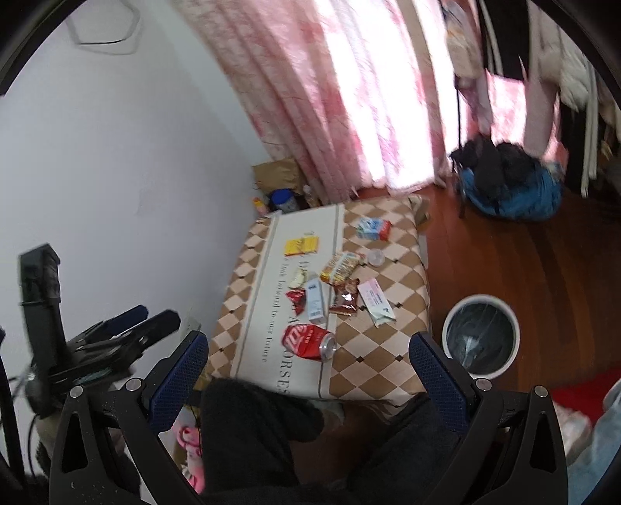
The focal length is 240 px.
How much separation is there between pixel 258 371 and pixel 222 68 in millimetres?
1289

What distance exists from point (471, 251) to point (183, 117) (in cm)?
147.6

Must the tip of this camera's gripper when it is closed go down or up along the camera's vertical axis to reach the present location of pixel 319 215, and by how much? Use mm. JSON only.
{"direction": "up", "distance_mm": 189}

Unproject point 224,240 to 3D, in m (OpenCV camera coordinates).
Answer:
(-0.426, -0.119, 1.158)

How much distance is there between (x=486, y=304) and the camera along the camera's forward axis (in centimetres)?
54.5

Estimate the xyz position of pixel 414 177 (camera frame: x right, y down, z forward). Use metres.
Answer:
(0.576, -0.470, 1.161)

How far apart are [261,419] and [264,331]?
226 mm

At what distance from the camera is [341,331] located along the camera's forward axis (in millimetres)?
503

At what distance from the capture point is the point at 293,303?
591mm

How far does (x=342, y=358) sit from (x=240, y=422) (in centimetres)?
24.6

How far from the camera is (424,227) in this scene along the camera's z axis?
2.531 feet

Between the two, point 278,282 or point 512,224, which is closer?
point 278,282

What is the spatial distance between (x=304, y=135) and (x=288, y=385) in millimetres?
987

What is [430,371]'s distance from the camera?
0.085 m

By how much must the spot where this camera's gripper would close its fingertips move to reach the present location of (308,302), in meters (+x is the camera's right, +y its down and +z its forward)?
(-0.001, 0.051, 0.412)

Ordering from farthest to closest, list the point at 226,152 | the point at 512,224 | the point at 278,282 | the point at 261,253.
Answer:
the point at 226,152, the point at 512,224, the point at 261,253, the point at 278,282

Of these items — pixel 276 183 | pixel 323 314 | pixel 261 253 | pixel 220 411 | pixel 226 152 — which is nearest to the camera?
pixel 220 411

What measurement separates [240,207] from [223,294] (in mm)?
496

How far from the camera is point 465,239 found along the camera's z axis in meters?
0.936

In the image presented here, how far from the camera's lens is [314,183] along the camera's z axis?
1.244 m

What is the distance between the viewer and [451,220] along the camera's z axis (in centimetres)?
102.5

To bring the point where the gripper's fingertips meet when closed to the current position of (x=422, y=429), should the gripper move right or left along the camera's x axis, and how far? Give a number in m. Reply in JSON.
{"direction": "right", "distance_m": 0.186}

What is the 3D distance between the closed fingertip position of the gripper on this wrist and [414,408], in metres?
0.357

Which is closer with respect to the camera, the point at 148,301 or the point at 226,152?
the point at 148,301

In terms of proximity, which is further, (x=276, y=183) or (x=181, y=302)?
(x=276, y=183)

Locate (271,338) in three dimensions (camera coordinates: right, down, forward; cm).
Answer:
(-9.1, 18.1, 55.7)

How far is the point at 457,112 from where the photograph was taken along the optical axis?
75.7 centimetres
